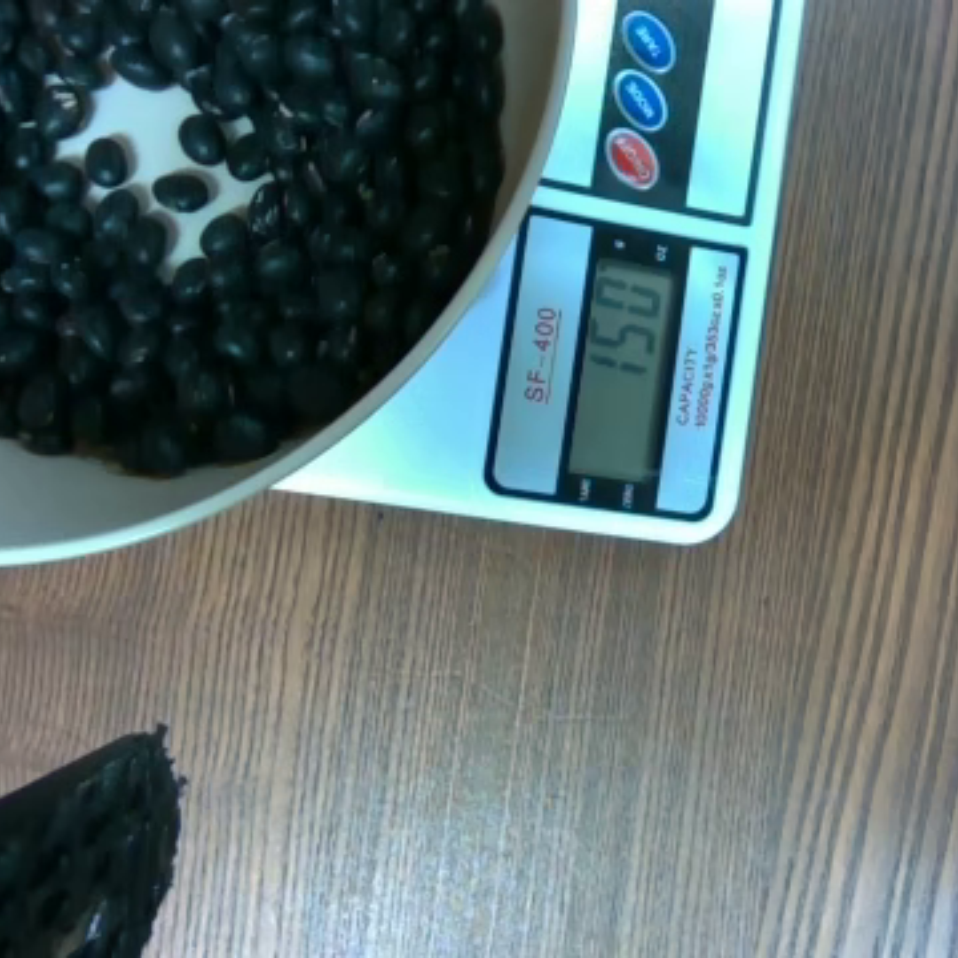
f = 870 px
[INFO] fingertip approach offset of the white scale at pixel (717,160): 149mm
[INFO] lateral correction for the white scale at pixel (717,160): Right
[INFO] measured fingertip distance to the display at pixel (632,365): 126mm
[INFO] Up or down in image to aim the fingers at the white scale at pixel (717,160): Up
